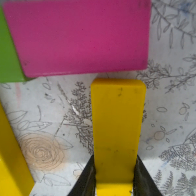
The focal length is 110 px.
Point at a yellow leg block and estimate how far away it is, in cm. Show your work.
Position in the image: (117, 118)
Edge pixels: (93, 137), (139, 137)
Apparent size = 139 - 93 = 46 px
Real size ≈ 2.9 cm
Depth = focal length * real size / apparent size = 110 * 2.9 / 46 = 6.9 cm
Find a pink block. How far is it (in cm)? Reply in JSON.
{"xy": [77, 37], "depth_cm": 5.0}
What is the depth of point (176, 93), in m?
0.078
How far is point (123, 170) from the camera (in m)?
0.081
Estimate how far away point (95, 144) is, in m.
0.072
